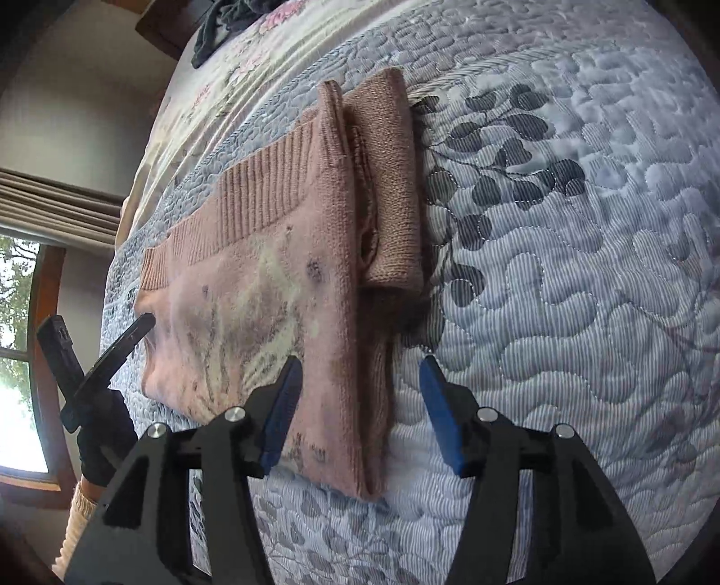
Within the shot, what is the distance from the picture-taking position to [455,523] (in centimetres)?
9.5

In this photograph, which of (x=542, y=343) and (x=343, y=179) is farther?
(x=343, y=179)

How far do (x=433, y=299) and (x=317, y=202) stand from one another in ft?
0.261

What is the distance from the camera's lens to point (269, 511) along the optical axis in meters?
0.174

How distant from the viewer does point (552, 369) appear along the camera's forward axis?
8.8 centimetres

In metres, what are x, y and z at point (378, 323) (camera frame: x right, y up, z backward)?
(0.009, -0.014, -0.138)

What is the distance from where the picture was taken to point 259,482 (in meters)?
0.190

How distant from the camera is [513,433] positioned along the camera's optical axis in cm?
6.4

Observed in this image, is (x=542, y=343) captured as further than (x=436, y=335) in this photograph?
No

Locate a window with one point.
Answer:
(17, 360)

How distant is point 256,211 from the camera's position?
203 millimetres

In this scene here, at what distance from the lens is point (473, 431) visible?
7.1 centimetres

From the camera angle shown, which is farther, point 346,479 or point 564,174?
point 346,479

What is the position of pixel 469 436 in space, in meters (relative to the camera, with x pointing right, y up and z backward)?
(0.032, -0.041, -0.069)

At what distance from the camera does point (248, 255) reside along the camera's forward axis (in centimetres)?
20.4

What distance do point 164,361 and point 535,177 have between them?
0.463 meters

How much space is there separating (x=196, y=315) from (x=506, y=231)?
0.270 m

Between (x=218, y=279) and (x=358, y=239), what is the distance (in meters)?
0.151
